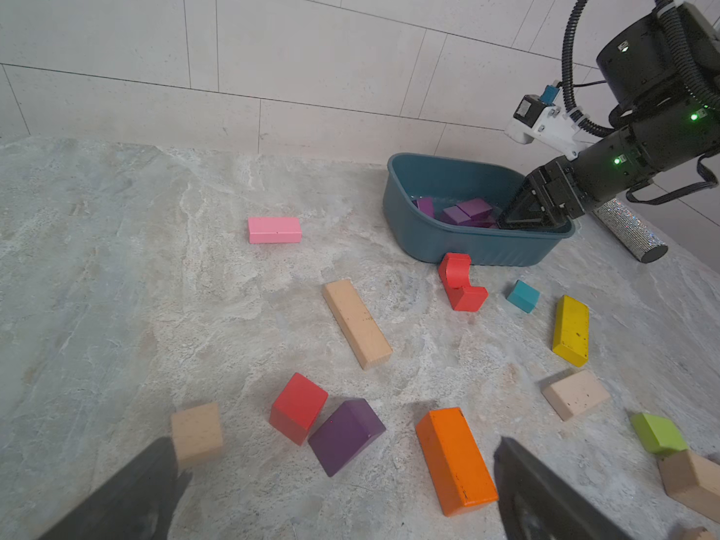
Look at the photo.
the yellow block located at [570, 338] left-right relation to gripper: right
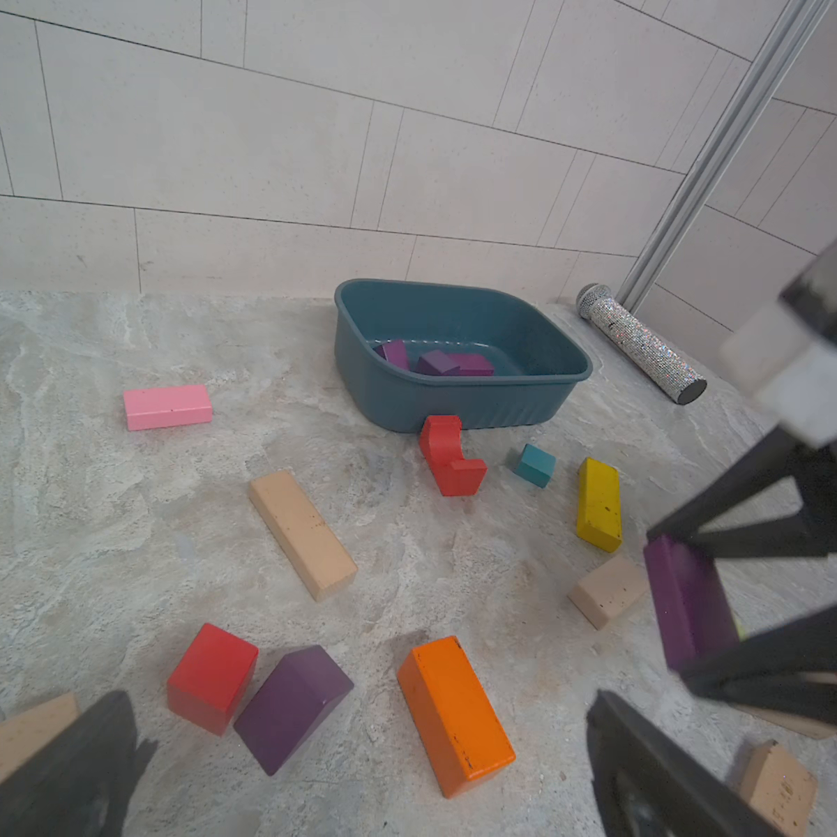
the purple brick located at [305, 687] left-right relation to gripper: left
